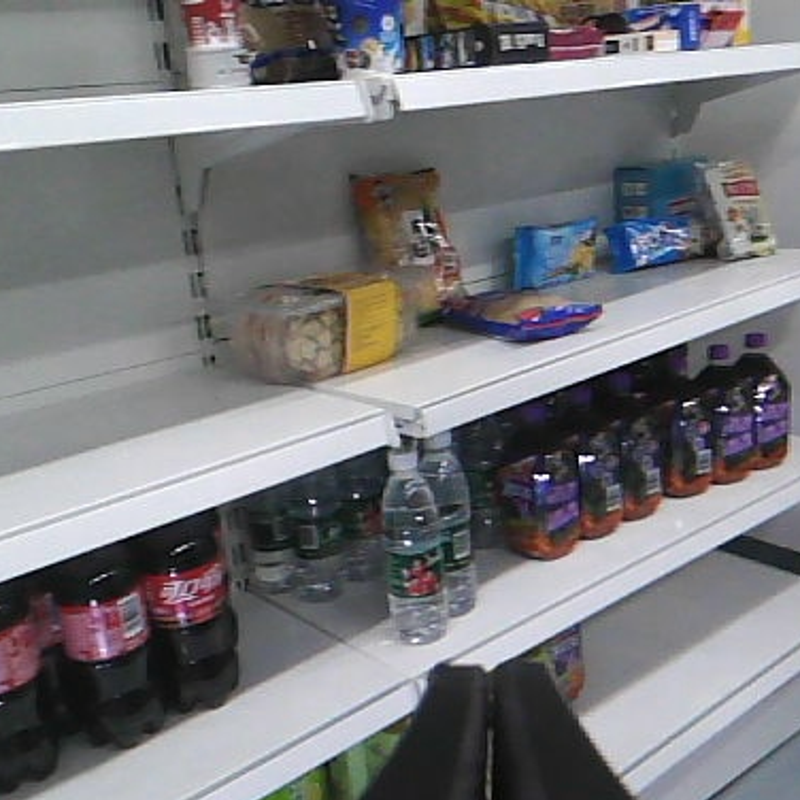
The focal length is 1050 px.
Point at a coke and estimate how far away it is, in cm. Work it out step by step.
Pixel: (192, 615)
Edge pixels: (149, 617), (231, 607)
Size in the image = sqrt((231 - 149)^2 + (617 - 607)^2) = 83 px
Real size ≈ 8.0 cm
Depth = focal length * real size / size in the image = 1050 * 8.0 / 83 = 101.2 cm
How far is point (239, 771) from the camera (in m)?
0.984
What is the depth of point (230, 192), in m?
1.209
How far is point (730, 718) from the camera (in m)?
1.469
